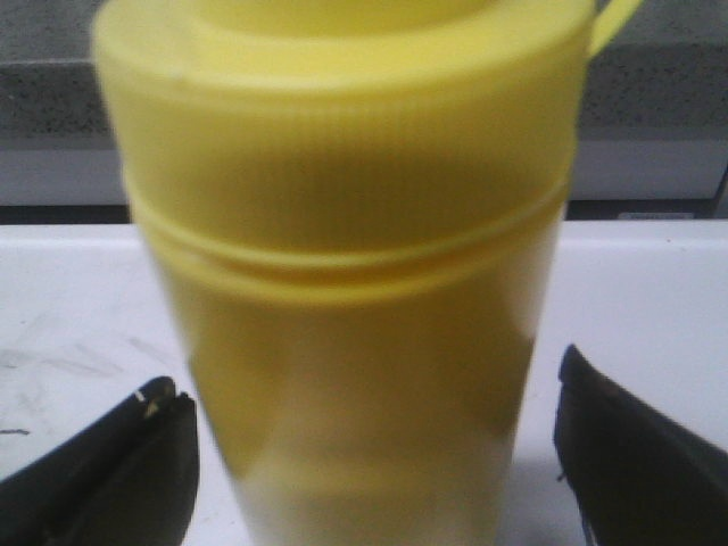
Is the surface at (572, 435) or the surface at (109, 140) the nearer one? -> the surface at (572, 435)
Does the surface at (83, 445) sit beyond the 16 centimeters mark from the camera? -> no
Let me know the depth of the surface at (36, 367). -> 24.1 centimeters
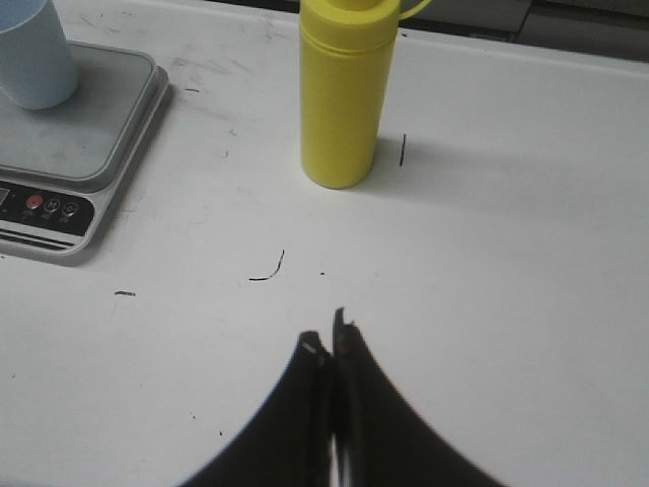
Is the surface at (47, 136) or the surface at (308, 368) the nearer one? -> the surface at (308, 368)
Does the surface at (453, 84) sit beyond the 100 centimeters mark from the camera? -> no
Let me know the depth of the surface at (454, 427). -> 33.0 centimeters
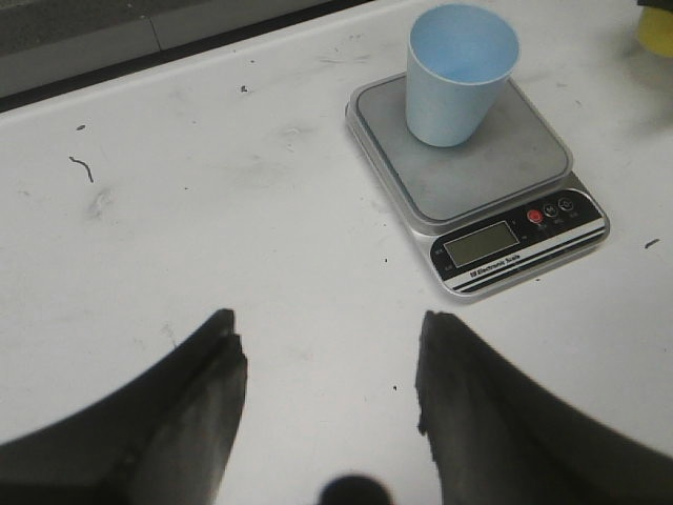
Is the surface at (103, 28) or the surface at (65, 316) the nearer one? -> the surface at (65, 316)
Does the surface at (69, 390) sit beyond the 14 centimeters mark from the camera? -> yes
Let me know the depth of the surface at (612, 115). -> 47.8 centimeters
